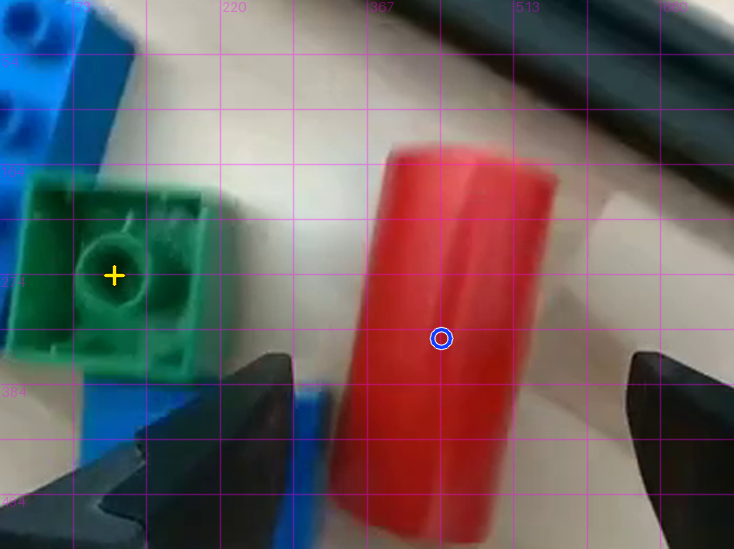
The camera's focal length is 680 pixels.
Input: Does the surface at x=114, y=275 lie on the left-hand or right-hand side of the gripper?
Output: Left
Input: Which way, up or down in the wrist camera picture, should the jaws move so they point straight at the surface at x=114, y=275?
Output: Up
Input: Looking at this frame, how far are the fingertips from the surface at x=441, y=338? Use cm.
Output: About 0.8 cm
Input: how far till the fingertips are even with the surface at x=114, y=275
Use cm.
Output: About 1.2 cm
